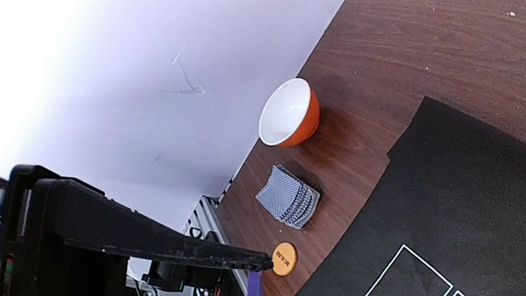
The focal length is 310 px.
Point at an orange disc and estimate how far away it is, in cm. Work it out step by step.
Pixel: (285, 254)
Endpoints: (285, 242), (285, 275)
Apparent size = 275 - 242 = 33 px
Physical size ~ 4.9 cm
Depth = focal length * physical size / apparent size = 310 * 4.9 / 33 = 46.0 cm
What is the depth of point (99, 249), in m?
0.092
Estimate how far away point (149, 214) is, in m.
0.706
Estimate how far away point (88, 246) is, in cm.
9.1
